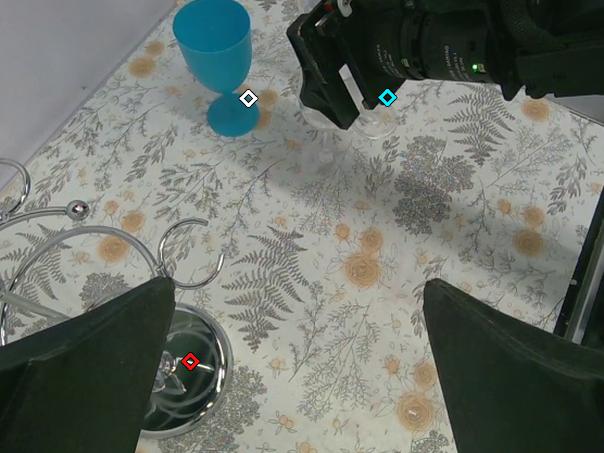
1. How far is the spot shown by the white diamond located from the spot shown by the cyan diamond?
They're about 31.3 centimetres apart.
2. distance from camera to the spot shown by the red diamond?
Its depth is about 46.7 centimetres.
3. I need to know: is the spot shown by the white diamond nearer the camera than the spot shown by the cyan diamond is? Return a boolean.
False
